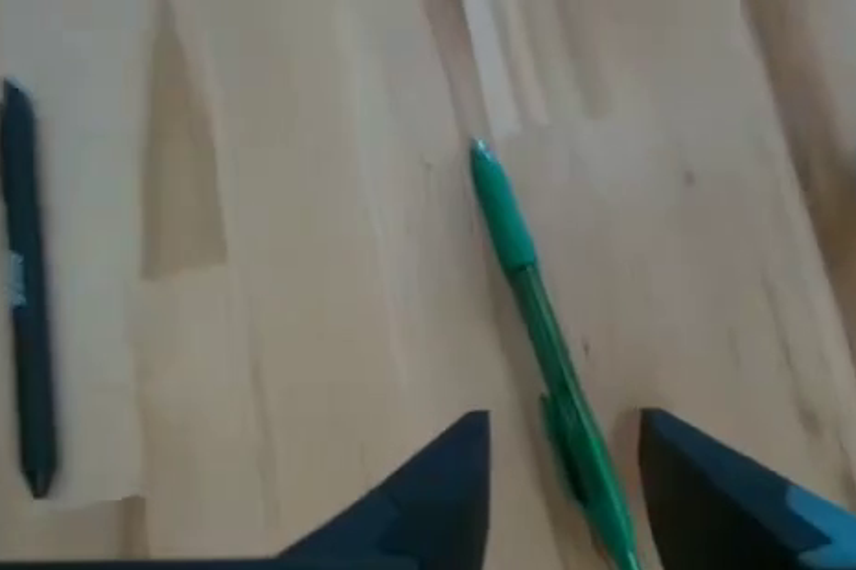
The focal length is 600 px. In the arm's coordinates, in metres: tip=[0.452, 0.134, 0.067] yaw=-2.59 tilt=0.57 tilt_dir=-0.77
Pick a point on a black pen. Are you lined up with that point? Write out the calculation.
Black pen: at (15, 111)
Spot straight below the gripper: (586, 438)
Error right in the image ≈ -0.196 m
Error up in the image ≈ 0.112 m
Image right, in the arm's axes = (cos(yaw), sin(yaw)) = (cos(-2.59), sin(-2.59)) = (-0.852, -0.524)
Image up, in the arm's axes = (-sin(yaw), cos(yaw)) = (0.524, -0.852)
Move = error right · image right + error up · image up = -0.196 · (-0.852, -0.524) + 0.112 · (0.524, -0.852) = (0.226, 0.007) m
Target = tip + move = (0.452, 0.134) + (0.226, 0.007) = (0.678, 0.141) m
Distance to move = √(0.226² + 0.007²) = 0.226 m
Lined up (within 0.02 m)? 0.226 ≥ 0.02, so no
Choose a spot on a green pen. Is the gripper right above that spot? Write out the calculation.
Green pen: at (571, 425)
Spot straight below the gripper: (586, 438)
Error right in the image ≈ -0.004 m
Error up in the image ≈ 0.003 m
Image right, in the arm's axes = (cos(yaw), sin(yaw)) = (cos(-2.59), sin(-2.59)) = (-0.852, -0.524)
Image up, in the arm's axes = (-sin(yaw), cos(yaw)) = (0.524, -0.852)
Move = error right · image right + error up · image up = -0.004 · (-0.852, -0.524) + 0.003 · (0.524, -0.852) = (0.005, 0.000) m
Target = tip + move = (0.452, 0.134) + (0.005, 0.000) = (0.457, 0.134) m
Distance to move = √(0.005² + 0.000²) = 0.005 m
Lined up (within 0.02 m)? 0.005 < 0.02, so yes
